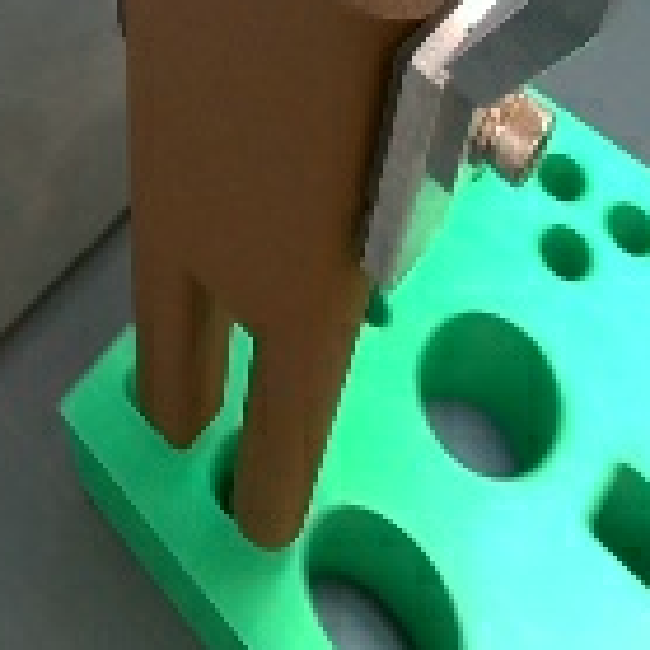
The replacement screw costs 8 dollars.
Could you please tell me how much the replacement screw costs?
The replacement screw costs 8 dollars.
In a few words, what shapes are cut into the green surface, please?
Mostly round holes of various sizes
Estimate how far the board @ (123, 469) lies from the slab @ (264, 123) in the physical scene.
Around 13.8 cm, point to point.
closer one? the board @ (123, 469) / the slab @ (264, 123)
I'd say the slab.
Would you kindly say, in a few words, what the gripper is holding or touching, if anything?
A brown two-pronged piece
Need depth of the point at (91, 446) from the camera.
I'd estimate 24.6 cm.
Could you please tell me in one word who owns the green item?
Unknown
Looking at this photo, what's the depth of the point at (413, 521)?
The depth is 25.0 cm.
